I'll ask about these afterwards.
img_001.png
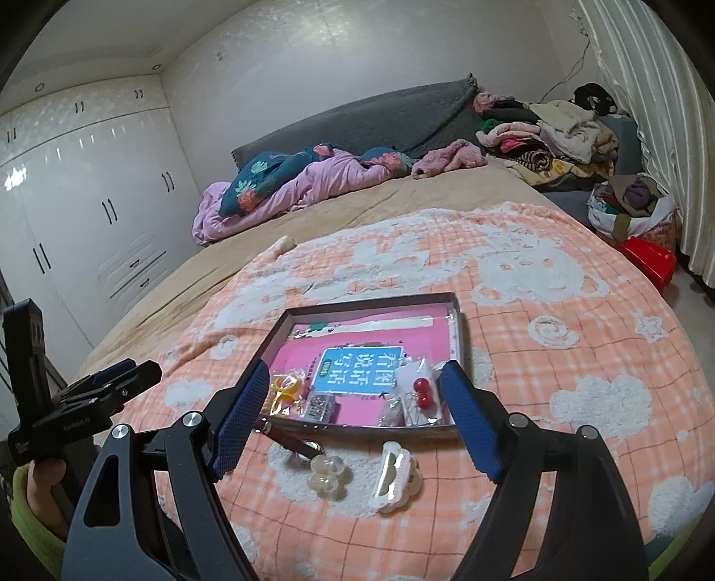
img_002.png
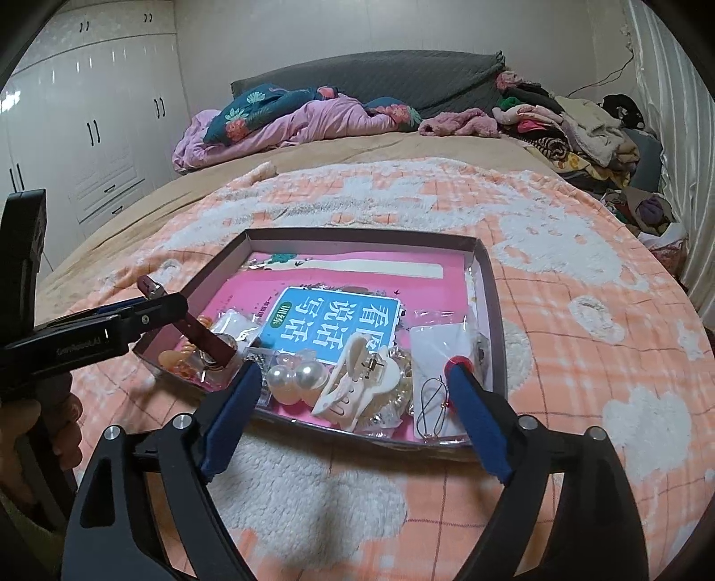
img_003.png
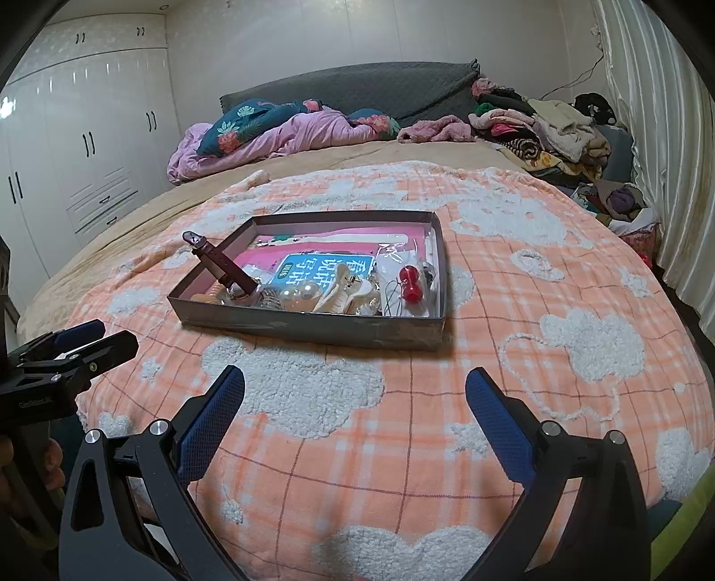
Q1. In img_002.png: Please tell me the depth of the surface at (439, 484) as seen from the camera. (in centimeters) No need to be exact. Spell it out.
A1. fourteen centimetres

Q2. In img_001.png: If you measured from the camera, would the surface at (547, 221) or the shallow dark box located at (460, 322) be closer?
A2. the shallow dark box located at (460, 322)

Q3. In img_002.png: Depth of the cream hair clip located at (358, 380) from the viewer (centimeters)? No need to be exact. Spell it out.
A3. sixteen centimetres

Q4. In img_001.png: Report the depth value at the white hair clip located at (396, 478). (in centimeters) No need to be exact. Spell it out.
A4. twenty-one centimetres

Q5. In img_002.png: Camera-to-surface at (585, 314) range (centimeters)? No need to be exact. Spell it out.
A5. twenty-one centimetres

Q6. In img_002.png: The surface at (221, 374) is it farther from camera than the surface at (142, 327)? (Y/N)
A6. Y

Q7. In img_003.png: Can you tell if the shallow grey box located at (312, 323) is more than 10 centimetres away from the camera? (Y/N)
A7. Y

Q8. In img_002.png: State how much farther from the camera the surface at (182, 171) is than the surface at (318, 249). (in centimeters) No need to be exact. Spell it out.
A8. one hundred centimetres

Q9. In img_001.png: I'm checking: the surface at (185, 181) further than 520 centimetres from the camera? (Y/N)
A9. N

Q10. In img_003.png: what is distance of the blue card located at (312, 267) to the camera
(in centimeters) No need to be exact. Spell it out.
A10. thirty-five centimetres

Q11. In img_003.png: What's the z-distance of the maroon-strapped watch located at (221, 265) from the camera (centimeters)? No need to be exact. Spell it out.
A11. twenty-six centimetres

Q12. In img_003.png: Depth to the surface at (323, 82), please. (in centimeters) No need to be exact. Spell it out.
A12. one hundred sixty-six centimetres

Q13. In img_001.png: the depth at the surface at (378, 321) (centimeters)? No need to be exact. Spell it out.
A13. forty-five centimetres

